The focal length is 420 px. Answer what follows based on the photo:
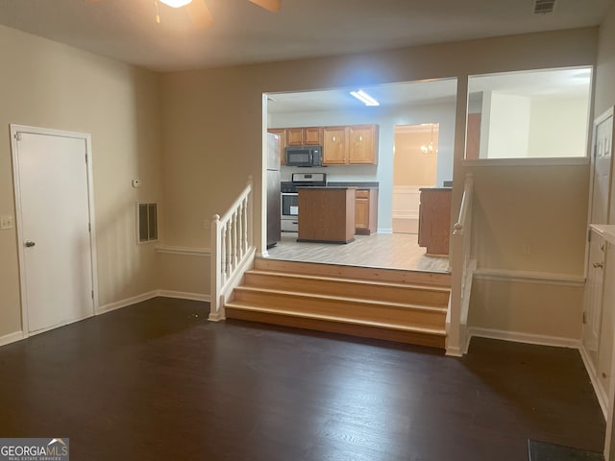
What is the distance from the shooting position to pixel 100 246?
4949 millimetres

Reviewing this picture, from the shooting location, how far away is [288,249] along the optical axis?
6.20 metres

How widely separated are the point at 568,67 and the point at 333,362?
3479 mm

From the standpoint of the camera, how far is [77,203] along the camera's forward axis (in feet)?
15.2

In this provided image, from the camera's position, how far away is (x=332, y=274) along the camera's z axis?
490 centimetres

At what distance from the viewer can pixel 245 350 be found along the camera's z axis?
153 inches

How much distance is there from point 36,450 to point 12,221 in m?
2.43

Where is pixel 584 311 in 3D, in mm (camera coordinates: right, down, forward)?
(2541, 744, 3879)

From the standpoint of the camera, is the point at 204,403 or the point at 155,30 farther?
the point at 155,30

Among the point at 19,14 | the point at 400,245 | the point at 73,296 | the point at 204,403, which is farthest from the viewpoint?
the point at 400,245

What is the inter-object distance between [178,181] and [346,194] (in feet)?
8.45

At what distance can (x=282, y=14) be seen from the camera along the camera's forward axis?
3.62 m

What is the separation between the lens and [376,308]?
4.33 meters

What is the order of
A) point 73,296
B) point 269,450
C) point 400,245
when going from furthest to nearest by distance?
point 400,245 → point 73,296 → point 269,450

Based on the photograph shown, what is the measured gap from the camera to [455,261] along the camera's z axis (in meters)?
3.75

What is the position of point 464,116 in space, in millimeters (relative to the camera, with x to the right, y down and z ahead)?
(1607, -1164, 4328)

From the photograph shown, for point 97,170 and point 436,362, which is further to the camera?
point 97,170

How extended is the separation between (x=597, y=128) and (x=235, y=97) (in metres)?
3.87

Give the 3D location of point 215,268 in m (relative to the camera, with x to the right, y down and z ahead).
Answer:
(-1.02, 0.42, 4.69)

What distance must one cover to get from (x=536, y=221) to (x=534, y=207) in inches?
5.3

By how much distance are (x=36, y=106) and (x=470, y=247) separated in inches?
181

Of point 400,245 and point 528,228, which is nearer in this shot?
point 528,228

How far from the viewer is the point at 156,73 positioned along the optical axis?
5.61m
